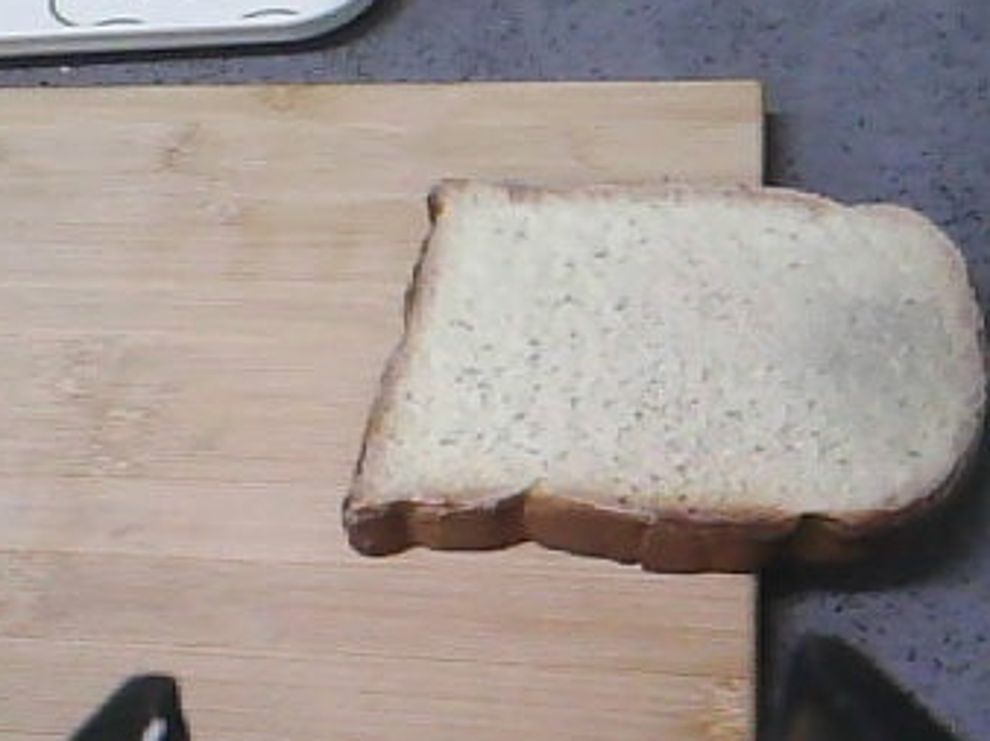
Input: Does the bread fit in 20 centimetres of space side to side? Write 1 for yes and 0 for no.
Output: 1
